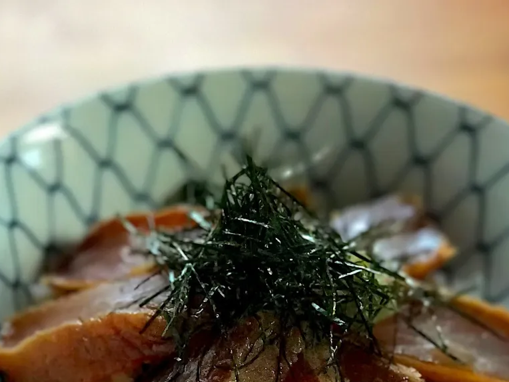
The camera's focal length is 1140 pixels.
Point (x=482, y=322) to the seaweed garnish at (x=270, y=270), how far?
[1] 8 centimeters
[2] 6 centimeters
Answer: [2]
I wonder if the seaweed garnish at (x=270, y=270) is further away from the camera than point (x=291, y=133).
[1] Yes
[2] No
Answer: [2]
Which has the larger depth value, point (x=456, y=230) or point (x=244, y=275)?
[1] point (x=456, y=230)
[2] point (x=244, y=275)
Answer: [1]
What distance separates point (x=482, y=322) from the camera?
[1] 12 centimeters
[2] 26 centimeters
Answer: [2]
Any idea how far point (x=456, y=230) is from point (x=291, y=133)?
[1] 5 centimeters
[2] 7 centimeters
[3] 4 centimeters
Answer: [1]
